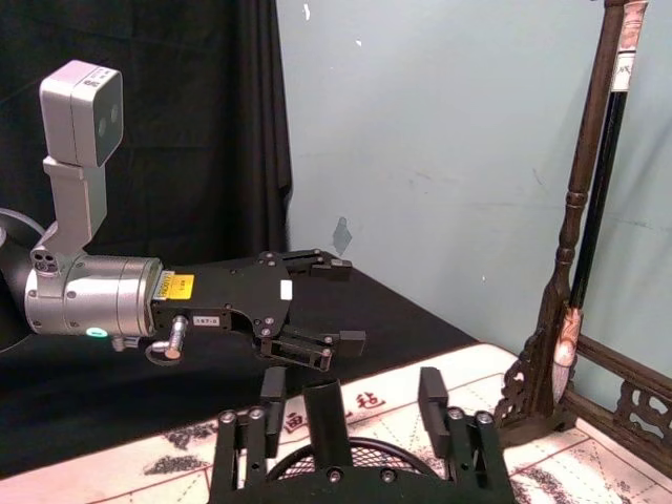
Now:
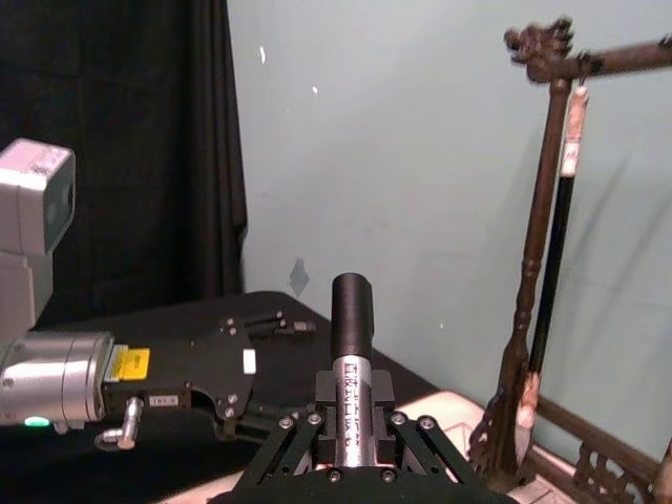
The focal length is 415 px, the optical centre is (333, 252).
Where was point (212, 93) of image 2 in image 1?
[258, 54]
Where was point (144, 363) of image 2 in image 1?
[188, 287]
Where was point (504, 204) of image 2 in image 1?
[553, 147]
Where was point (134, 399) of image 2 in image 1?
[180, 317]
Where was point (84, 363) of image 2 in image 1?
[135, 281]
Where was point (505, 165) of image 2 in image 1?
[556, 105]
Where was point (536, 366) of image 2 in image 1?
[576, 302]
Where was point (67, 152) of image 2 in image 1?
[116, 71]
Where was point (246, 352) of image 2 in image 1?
[283, 282]
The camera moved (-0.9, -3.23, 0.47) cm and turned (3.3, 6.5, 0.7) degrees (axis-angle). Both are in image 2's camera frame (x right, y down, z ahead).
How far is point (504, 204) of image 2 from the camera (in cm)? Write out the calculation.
Same point in image 1: (553, 147)
Lens distortion: small
Without the rotation = (553, 147) rotated by (-3.3, -6.5, -0.7) degrees = (493, 174)
Disparity in y = 174 - 204 = -30 px
Pixels from centre = 174 - 252 = -78 px
Depth = (focal length * move down - pixels from centre * move ahead) / disparity = (415 * (-3.23) - (-78) * 0.47) / (-30) = (-1340.45 - (-36.66)) / (-30) = -1303.79 / (-30) = 43.5 cm
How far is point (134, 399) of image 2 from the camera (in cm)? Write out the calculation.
Same point in image 1: (180, 317)
Lens distortion: small
Without the rotation = (180, 317) rotated by (-3.3, -6.5, -0.7) degrees = (123, 348)
Disparity in y = 348 - 399 = -51 px
Pixels from centre = 348 - 252 = 96 px
Depth = (focal length * move down - pixels from centre * move ahead) / disparity = (415 * (-3.23) - 96 * 0.47) / (-51) = (-1340.45 - 45.12) / (-51) = -1385.57 / (-51) = 27.2 cm
